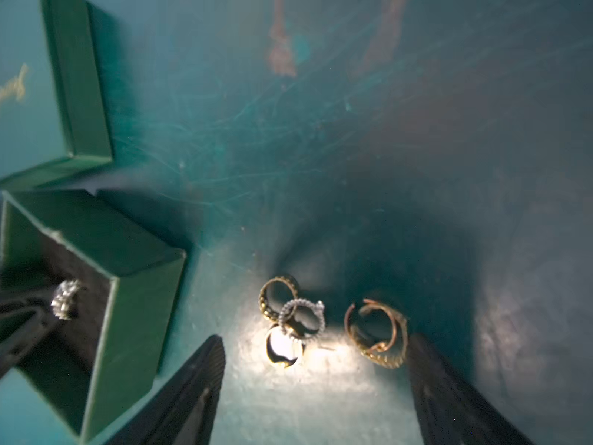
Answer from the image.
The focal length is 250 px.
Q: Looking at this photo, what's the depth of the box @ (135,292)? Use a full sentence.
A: The camera sees the box @ (135,292) at a depth of 10.9 centimetres.
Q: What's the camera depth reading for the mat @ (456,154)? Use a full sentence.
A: The estimated depth of the mat @ (456,154) from the camera is 8.5 centimetres.
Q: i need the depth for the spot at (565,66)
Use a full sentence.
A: In camera coordinates, the spot at (565,66) has a depth of 7.2 centimetres.
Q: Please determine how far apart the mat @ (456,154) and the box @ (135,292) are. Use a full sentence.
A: The distance of the mat @ (456,154) from the box @ (135,292) is about 13.5 centimetres.
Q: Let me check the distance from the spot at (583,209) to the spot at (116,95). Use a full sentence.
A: A straight line from the spot at (583,209) to the spot at (116,95) would be 20.9 centimetres long.
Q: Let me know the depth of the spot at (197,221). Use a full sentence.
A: From the lens, the spot at (197,221) is about 12.6 centimetres away.
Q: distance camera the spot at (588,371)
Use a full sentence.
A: Relative to the camera, the spot at (588,371) sits at a depth of 7.7 centimetres.
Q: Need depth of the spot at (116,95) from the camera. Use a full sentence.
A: The distance between the camera and the spot at (116,95) comes out to 14.0 centimetres.
